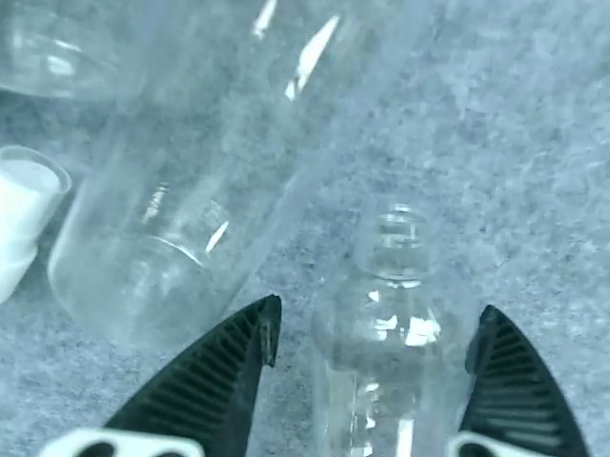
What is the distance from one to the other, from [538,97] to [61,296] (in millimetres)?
144

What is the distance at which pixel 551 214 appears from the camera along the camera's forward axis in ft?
0.37

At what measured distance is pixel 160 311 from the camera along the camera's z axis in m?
0.13

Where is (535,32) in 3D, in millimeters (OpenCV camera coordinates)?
(49, -44, 97)

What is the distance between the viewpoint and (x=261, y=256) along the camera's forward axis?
0.404 ft

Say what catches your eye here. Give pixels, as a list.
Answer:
- clear bottle (396, 287)

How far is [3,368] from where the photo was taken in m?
0.15

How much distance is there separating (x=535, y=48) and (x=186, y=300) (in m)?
0.11

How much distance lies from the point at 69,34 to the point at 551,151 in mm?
120

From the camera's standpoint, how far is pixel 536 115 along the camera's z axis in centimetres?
10.4

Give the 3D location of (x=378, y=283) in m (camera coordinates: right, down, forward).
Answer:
(0.018, 0.016, 0.125)

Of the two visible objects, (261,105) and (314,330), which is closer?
(261,105)

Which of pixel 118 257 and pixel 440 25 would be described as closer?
pixel 440 25

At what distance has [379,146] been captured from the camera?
109 mm

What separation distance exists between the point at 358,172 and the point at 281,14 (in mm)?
41

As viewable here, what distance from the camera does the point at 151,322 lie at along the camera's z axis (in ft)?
0.44

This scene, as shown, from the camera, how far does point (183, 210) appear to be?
0.388 ft
